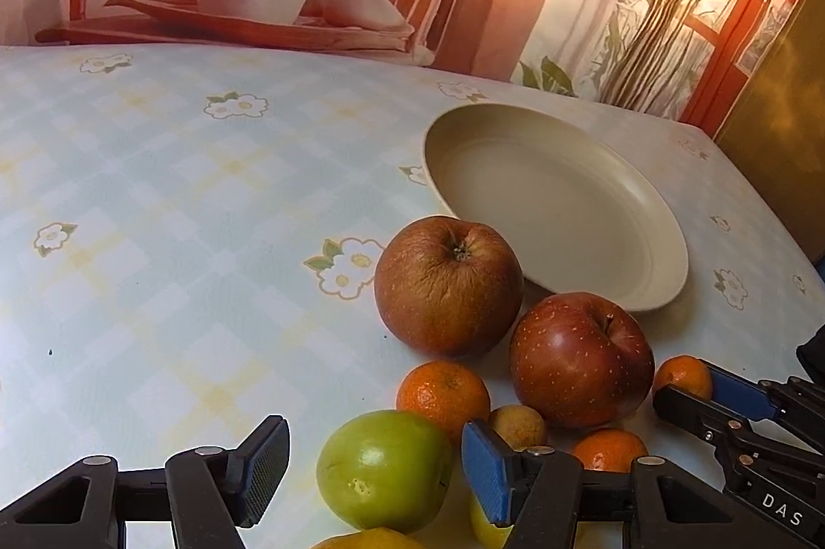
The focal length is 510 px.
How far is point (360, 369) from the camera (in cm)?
22.8
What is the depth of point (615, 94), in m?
0.603
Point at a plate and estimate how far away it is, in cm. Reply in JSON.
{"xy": [585, 223], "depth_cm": 32.9}
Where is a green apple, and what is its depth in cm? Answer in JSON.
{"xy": [385, 465], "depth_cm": 15.6}
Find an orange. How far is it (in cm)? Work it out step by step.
Pixel: (442, 392)
Endpoints: (409, 373), (480, 418)
Size in pixels = √((480 - 409)² + (418 - 373)²) = 84 px
Physical size ≈ 3.4 cm
Depth = focal length · physical size / size in pixels = 510 · 3.4 / 84 = 20.6 cm
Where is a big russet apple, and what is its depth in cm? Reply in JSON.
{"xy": [581, 364], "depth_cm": 18.6}
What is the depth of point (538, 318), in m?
0.203
